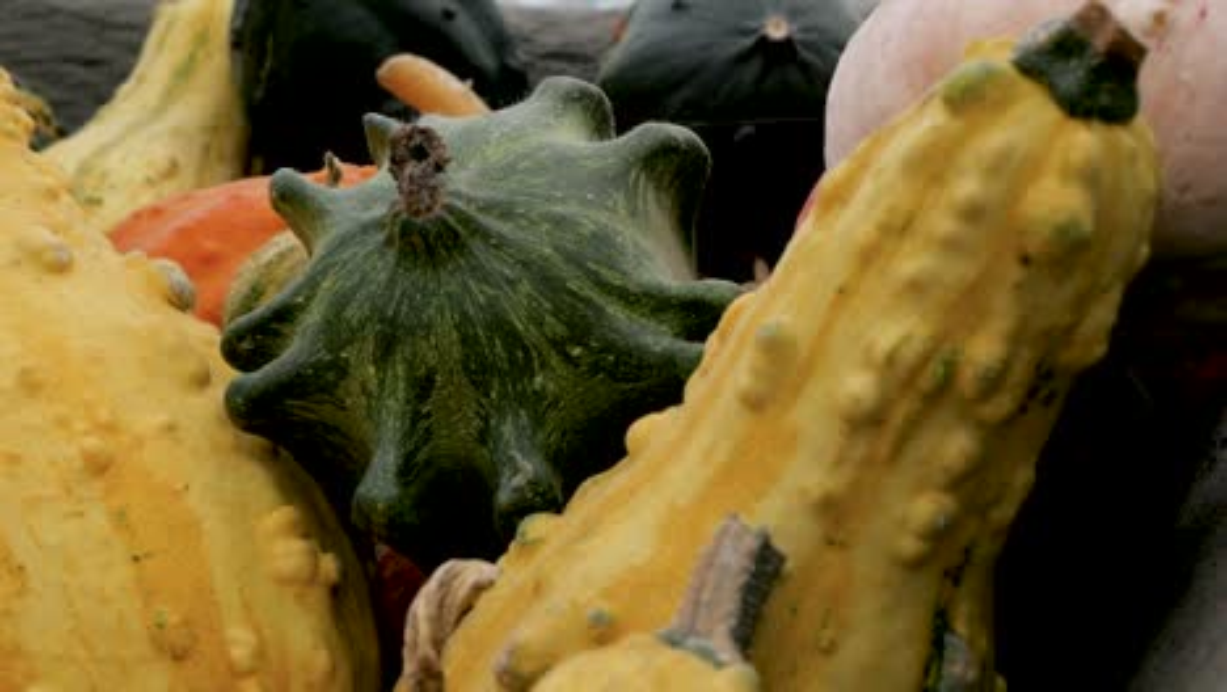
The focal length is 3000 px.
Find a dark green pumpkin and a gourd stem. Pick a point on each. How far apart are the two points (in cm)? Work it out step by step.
Dark green pumpkin: pixel (481, 318), depth ≈ 59.3 cm
Gourd stem: pixel (727, 593), depth ≈ 50.0 cm
Offset in the image plane ≈ 6.5 cm
Depth offset = 59.3 − 50.0 = 9.3 cm
Straight-line distance = √(offset in the image plane² + depth offset²) = √(6.5² + 9.3²) = 11.3 cm
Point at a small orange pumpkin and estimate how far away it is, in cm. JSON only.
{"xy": [216, 229], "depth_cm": 75.7}
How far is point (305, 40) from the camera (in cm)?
96.4
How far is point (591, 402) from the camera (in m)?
0.593
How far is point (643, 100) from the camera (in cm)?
84.4
